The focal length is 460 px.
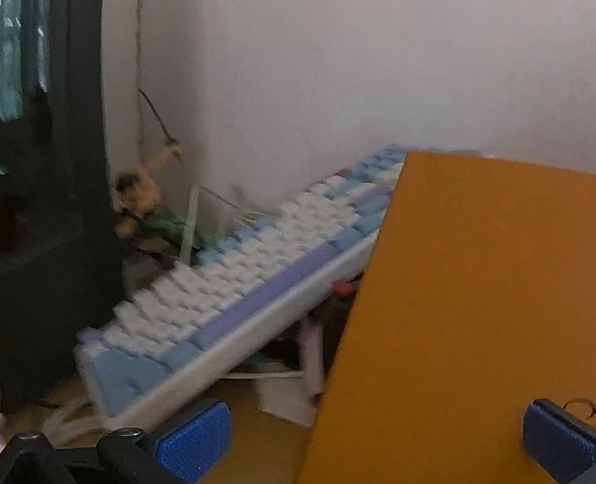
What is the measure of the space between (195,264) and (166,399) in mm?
140

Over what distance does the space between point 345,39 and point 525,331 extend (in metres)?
0.48

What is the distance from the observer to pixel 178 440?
4.10 inches

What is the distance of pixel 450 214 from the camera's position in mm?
227

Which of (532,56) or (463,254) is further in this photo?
(532,56)

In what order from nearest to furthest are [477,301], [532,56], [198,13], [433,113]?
1. [477,301]
2. [532,56]
3. [433,113]
4. [198,13]

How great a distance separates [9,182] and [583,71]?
0.57 m

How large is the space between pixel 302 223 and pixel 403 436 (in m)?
0.24

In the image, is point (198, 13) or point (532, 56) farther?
point (198, 13)

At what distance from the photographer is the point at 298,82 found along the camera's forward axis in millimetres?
592

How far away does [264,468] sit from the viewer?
0.24 meters

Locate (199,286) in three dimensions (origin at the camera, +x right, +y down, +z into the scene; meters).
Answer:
(-0.072, 0.031, 0.331)

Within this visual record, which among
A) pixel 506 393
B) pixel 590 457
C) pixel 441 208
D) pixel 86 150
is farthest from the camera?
pixel 86 150

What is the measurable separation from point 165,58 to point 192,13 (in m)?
0.08

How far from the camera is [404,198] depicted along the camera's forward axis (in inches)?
9.59

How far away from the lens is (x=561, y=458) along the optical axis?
0.10 meters

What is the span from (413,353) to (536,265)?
7.2 cm

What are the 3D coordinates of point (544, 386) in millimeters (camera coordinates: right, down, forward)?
(93, 55, 152)

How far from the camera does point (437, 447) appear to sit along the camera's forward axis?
0.15 m

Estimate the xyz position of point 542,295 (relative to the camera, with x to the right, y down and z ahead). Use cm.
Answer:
(10.5, 2.2, 18.0)

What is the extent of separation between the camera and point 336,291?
29.1 centimetres

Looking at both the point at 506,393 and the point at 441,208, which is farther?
the point at 441,208

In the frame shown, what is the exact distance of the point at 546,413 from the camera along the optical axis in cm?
11.0
